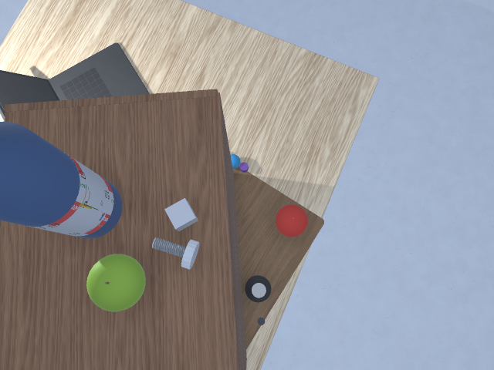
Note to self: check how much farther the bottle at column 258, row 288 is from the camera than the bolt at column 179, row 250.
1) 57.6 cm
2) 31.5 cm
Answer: 2) 31.5 cm
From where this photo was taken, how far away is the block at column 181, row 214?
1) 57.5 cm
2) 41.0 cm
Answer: 1) 57.5 cm
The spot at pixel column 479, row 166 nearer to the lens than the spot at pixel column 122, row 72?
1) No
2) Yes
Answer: 1) No
